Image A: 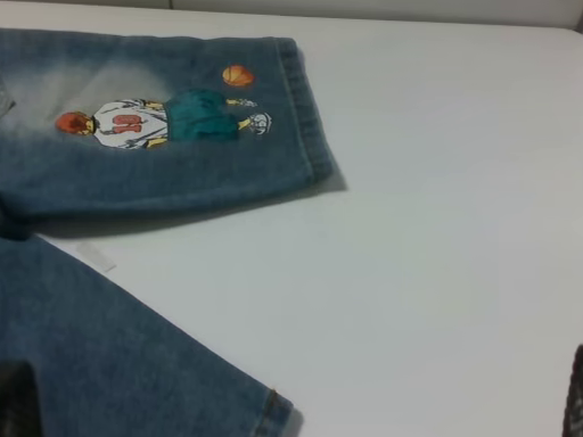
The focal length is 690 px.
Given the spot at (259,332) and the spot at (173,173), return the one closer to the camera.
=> spot at (259,332)
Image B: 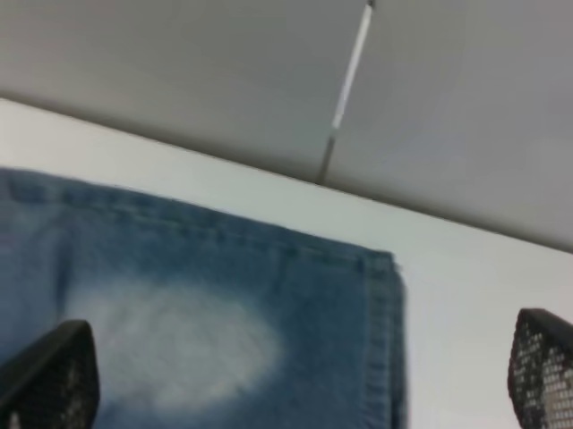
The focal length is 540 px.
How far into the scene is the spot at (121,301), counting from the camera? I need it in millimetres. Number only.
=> 424
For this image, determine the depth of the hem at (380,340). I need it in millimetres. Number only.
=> 438
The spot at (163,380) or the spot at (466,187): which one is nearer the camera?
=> spot at (163,380)
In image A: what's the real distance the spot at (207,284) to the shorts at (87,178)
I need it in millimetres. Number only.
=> 125
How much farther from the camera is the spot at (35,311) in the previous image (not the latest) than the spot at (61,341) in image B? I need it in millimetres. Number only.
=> 332
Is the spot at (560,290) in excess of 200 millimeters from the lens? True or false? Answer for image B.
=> True.
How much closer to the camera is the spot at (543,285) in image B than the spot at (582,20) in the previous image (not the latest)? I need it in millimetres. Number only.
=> 214
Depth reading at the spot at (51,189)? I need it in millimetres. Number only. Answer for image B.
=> 458
